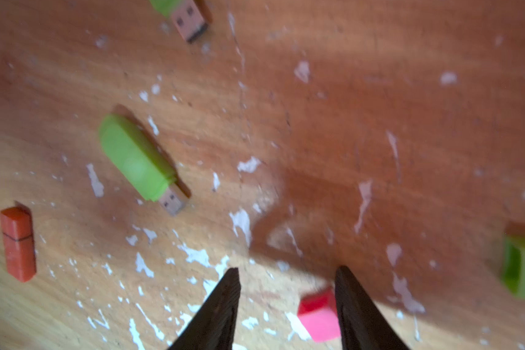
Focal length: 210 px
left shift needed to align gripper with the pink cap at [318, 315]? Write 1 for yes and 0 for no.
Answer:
0
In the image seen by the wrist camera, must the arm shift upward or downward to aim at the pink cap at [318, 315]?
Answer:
Down.
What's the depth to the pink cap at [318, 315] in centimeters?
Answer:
9.9 centimetres.
